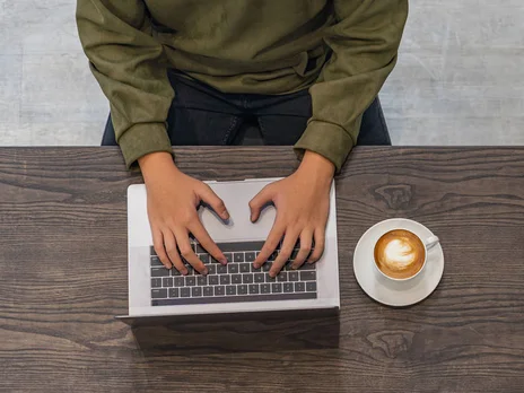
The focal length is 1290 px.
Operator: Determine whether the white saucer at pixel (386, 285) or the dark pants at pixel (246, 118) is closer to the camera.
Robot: The white saucer is in front.
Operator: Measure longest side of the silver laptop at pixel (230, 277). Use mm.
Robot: 342 mm end to end.
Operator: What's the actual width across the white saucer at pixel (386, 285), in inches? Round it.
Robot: Somewhere near 6 in.
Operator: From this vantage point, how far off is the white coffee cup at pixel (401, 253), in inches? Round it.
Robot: Somewhere near 83 in.
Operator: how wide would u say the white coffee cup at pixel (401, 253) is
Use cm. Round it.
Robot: Somewhere near 9 cm.
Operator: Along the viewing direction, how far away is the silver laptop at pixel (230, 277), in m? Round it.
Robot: Close to 2.12 m.
